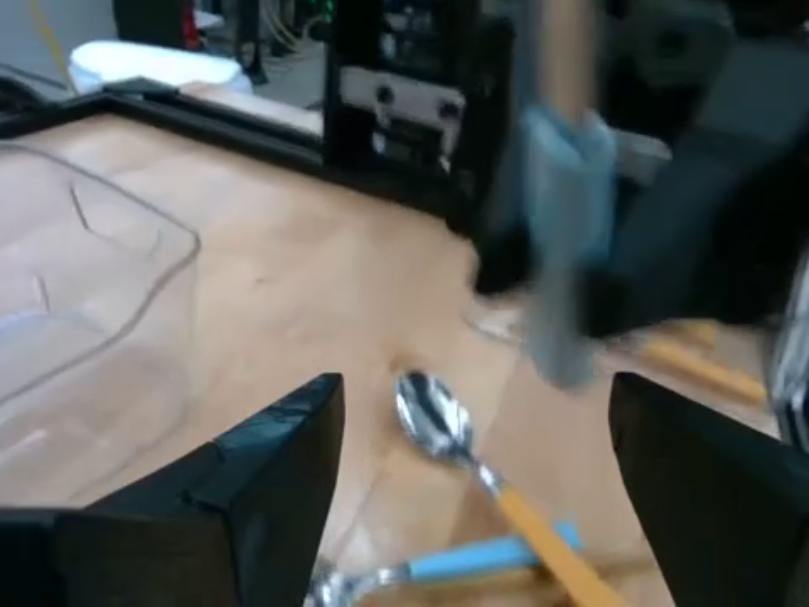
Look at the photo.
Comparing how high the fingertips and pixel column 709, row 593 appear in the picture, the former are higher.
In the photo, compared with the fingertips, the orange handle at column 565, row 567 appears lower.
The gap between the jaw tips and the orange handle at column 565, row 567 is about 18.4 cm.
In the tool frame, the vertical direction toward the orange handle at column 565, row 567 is down.
